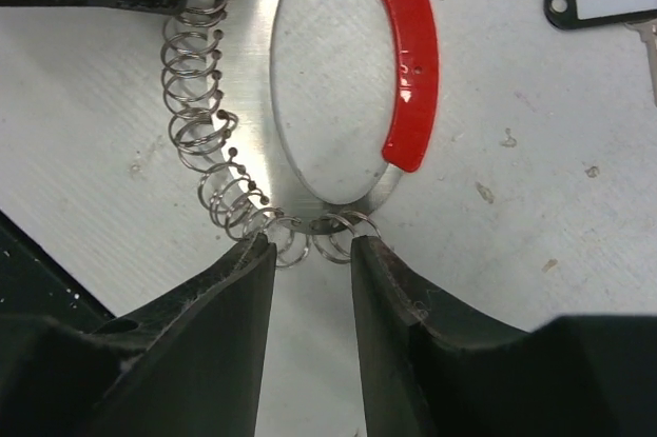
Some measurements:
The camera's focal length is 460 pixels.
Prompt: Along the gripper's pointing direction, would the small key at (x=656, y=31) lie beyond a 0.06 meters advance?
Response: Yep

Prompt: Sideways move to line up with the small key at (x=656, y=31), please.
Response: Roughly 13.7 centimeters right.

